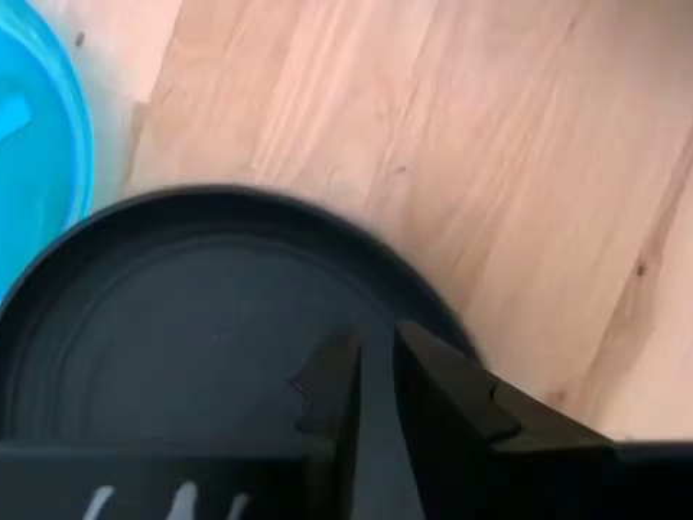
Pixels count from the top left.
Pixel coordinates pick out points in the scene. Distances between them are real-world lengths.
distance from the spot at [663, 356] to the spot at [380, 83] is roughly 13.5 cm
Between the spot at [285, 110] and the spot at [491, 412], the more distant from the lens is the spot at [285, 110].
The distance from the camera to the spot at [111, 74] is 17.7 cm.
As the crow flies, the spot at [491, 412] to the spot at [426, 298] is 9.9 cm.
In this image, the depth of the spot at [380, 83] is roughly 16.7 cm.
